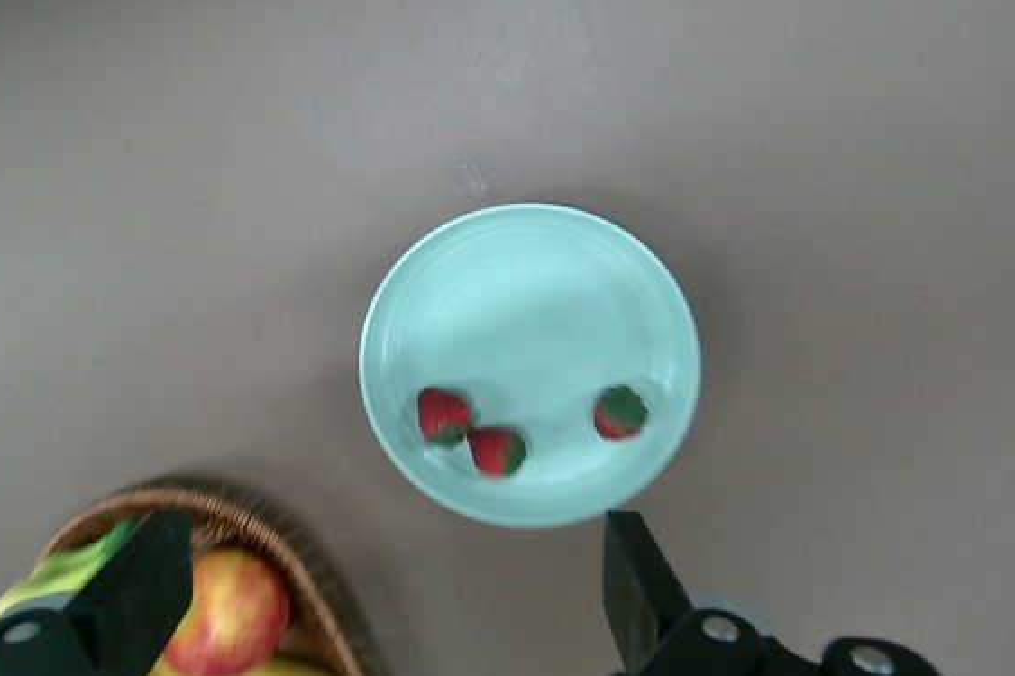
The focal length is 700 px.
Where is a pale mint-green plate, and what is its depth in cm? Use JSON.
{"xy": [529, 307], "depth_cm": 42.1}
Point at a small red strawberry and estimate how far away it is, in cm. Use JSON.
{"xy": [621, 411], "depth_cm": 40.5}
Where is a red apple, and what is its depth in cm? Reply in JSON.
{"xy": [231, 631], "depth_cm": 40.2}
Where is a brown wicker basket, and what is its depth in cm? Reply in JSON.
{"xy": [327, 637], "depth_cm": 45.5}
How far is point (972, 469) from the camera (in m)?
0.420
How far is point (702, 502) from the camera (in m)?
0.439
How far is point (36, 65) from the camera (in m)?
0.427
